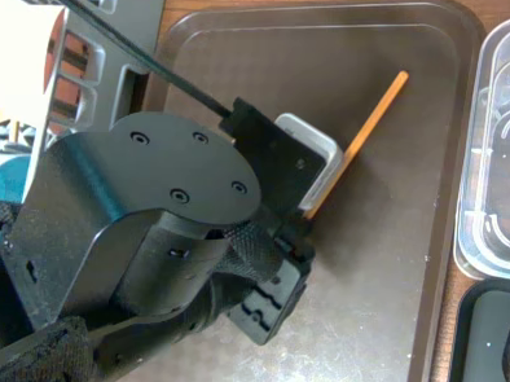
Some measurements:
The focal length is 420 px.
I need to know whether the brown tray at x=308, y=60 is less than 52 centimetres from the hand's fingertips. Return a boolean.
true
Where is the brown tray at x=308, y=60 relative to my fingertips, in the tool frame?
1.3 centimetres to the right, 3.1 centimetres up and 31.2 centimetres forward
